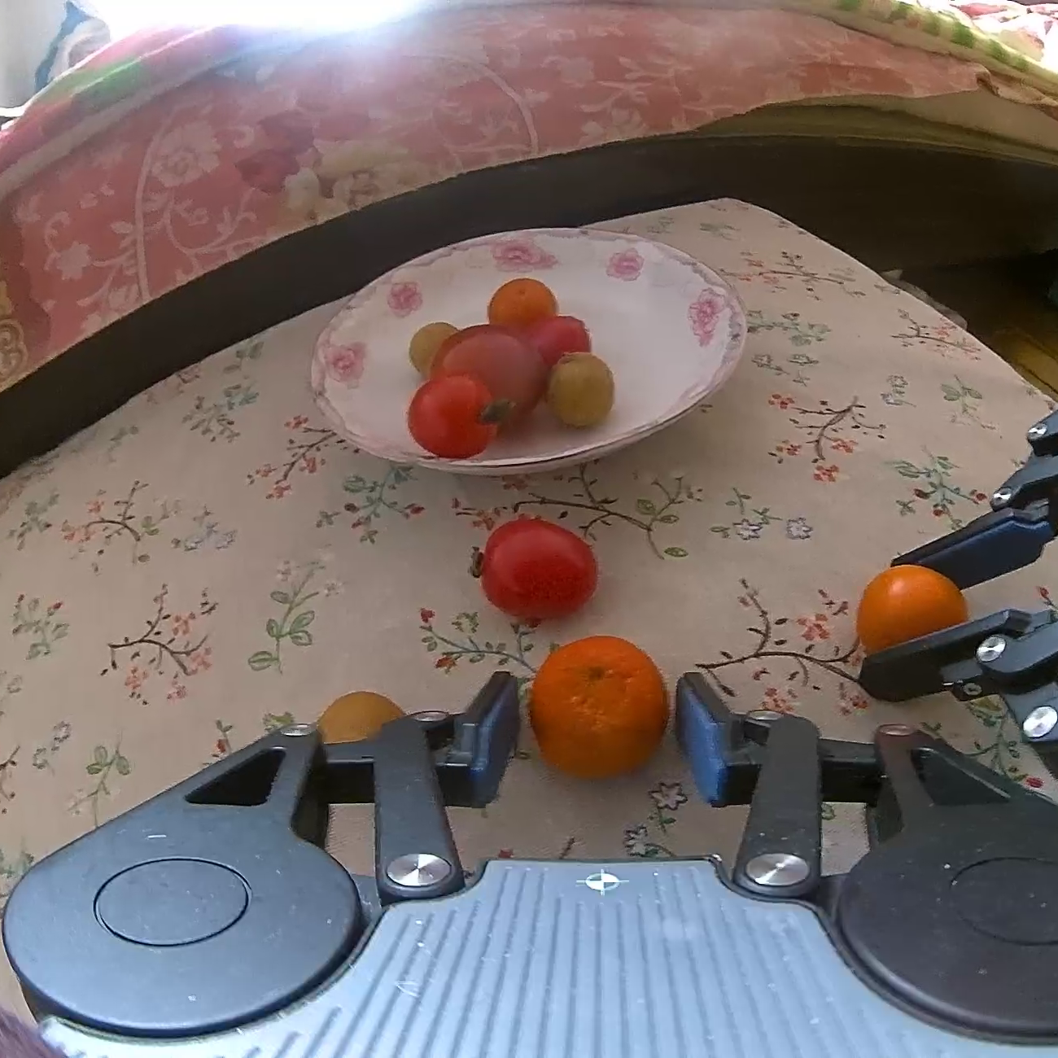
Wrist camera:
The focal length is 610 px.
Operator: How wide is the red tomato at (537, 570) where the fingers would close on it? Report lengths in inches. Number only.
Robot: 1.4
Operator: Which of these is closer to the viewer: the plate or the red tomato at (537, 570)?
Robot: red tomato
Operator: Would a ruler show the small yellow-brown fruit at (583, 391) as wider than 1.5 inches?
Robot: no
